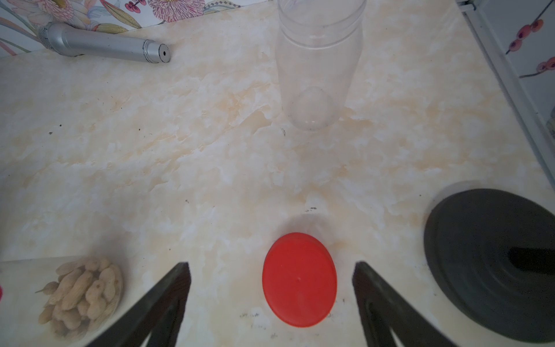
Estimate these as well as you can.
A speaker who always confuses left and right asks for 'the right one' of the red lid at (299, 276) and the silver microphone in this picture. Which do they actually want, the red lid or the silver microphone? the silver microphone
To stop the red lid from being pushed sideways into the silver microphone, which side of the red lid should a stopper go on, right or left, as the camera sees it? left
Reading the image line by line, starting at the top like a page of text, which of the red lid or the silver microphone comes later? the red lid
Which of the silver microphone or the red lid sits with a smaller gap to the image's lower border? the red lid
